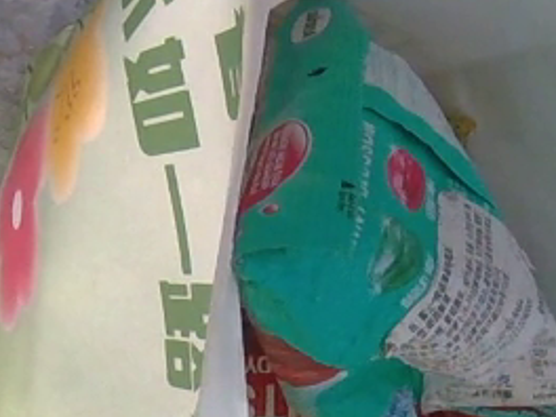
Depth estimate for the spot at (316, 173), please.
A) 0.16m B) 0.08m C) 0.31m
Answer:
A
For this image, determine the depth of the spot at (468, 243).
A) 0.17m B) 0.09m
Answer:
A
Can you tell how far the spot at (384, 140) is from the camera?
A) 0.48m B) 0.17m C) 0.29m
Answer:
B
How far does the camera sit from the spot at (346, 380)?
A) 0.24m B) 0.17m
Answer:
B
